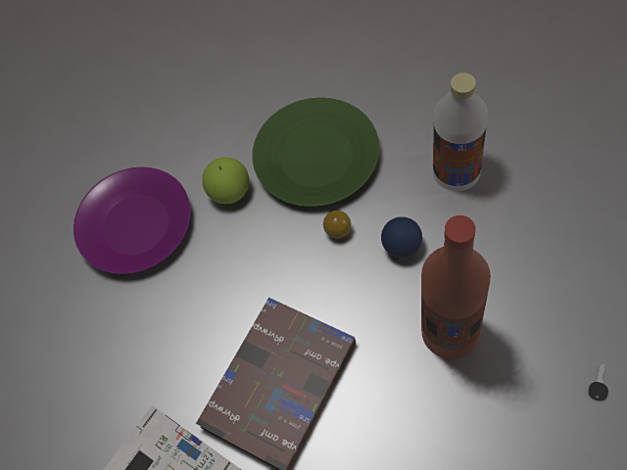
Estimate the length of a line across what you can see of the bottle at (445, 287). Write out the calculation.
Real size ~ 7.2 cm
Edges: (421, 287), (488, 287)
Size in the image = 488 - 421 = 67 px
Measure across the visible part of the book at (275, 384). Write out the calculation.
Real size ~ 19.2 cm
Edges: (241, 449), (312, 317)
Size in the image = sqrt((312 - 241)**2 + (449 - 317)**2) = 150 px
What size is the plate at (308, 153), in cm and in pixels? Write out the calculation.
Real size ~ 18.9 cm
Edges: (255, 171), (376, 131)
Size in the image = sqrt((376 - 255)**2 + (171 - 131)**2) = 127 px
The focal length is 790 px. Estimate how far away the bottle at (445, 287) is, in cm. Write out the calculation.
Distance = focal length * real size / size in the image = 790 * 7.2 / 67 = 84.9 cm
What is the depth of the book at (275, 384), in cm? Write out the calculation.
Distance = focal length * real size / size in the image = 790 * 19.2 / 150 = 101.1 cm
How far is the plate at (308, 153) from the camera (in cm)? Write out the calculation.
Distance = focal length * real size / size in the image = 790 * 18.9 / 127 = 117.6 cm
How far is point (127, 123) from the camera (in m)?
1.259
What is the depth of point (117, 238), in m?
1.162
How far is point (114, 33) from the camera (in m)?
1.349
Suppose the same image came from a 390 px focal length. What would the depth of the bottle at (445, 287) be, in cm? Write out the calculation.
Distance = focal length * real size / size in the image = 390 * 7.2 / 67 = 41.9 cm
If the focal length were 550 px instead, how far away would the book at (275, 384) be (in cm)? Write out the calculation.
Distance = focal length * real size / size in the image = 550 * 19.2 / 150 = 70.4 cm
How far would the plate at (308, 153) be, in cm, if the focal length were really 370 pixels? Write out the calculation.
Distance = focal length * real size / size in the image = 370 * 18.9 / 127 = 55.1 cm
